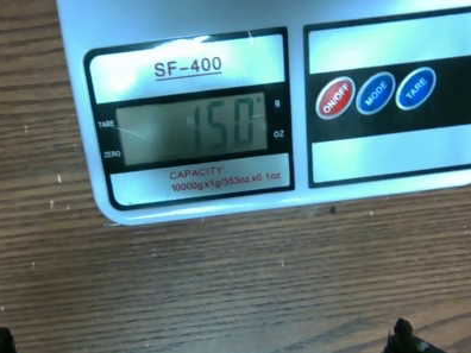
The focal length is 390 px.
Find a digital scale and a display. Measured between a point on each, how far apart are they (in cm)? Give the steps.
Digital scale: pixel (262, 105), depth: about 13.4 cm
Display: pixel (209, 126), depth: about 13.5 cm
Offset across the image: about 1.9 cm
Depth offset = 13.5 - 13.4 = 0.1 cm
Total distance = sqrt(offset across the image^2 + depth offset^2) = sqrt(1.9^2 + 0.1^2) = 1.9 cm
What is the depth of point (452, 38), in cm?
13.0
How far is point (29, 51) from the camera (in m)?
0.146
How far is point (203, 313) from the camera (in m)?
0.168
